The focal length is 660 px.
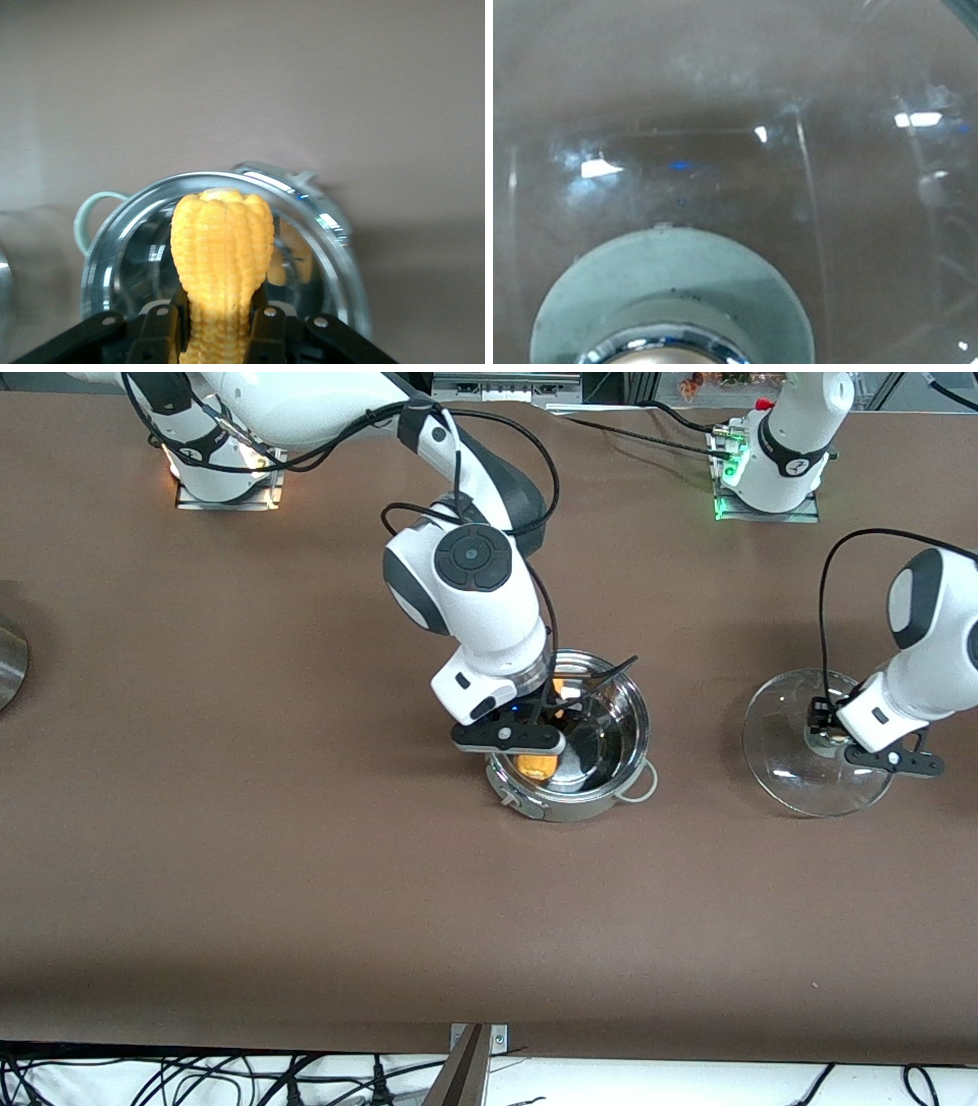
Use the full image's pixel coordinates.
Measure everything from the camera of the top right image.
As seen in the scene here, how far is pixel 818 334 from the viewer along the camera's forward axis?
24.6 centimetres

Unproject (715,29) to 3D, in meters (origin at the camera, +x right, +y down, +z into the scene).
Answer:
(-0.007, -0.053, 0.228)

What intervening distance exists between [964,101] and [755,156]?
0.075m

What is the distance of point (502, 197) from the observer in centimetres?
23.5

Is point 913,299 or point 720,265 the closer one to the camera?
point 720,265

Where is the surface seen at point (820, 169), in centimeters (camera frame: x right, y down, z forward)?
(3.0, -0.5, 24.1)

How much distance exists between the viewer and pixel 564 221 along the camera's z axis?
239mm

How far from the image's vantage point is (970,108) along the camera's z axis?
9.02 inches

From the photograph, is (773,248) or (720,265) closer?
(720,265)

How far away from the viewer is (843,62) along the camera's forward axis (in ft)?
0.756

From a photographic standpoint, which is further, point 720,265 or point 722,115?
point 722,115

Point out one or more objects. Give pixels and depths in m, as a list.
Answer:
- lid [671,76]: 0.233 m

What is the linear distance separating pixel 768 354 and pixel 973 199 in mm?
113

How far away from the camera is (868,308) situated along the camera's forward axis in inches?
9.71

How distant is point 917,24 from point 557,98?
12.7 centimetres

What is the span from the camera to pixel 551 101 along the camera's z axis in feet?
0.760

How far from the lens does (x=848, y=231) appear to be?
245mm

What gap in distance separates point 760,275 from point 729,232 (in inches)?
3.51
